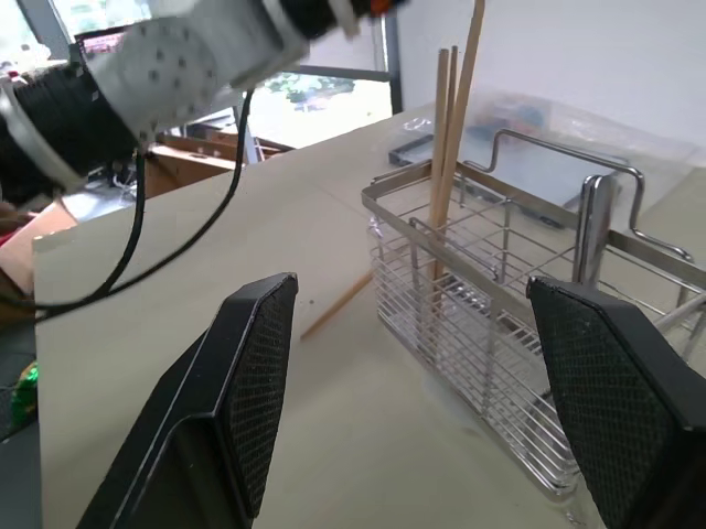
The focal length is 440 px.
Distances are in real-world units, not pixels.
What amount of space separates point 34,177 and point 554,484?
14.32 inches

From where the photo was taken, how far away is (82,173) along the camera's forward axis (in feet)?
0.832

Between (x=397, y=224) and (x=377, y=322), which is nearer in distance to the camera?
(x=397, y=224)

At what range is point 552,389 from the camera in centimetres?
8.9

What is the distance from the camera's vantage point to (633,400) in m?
0.063

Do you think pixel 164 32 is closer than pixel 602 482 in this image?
No

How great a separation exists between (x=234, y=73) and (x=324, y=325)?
0.838 feet

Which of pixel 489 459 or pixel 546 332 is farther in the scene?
pixel 489 459

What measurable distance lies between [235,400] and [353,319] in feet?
1.237

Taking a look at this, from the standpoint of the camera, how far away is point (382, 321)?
0.425 m

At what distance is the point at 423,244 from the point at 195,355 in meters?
0.241

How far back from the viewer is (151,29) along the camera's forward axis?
234 millimetres

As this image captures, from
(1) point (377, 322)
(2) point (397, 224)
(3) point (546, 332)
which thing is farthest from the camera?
(1) point (377, 322)

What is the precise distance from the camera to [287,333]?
9.1cm

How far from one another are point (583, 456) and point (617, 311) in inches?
1.04

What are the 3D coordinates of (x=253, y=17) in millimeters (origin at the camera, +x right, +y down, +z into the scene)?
(-52, -135, 236)

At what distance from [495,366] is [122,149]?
0.269 metres

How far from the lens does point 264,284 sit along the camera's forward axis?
8.8 centimetres

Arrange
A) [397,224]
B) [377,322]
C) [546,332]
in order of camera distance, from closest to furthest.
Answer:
[546,332] < [397,224] < [377,322]

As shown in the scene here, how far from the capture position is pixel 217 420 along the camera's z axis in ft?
0.188

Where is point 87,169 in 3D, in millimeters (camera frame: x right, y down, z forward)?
(-153, -56, 253)

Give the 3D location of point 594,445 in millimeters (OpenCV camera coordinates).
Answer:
(41, 31, 72)

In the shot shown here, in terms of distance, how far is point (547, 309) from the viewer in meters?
0.093
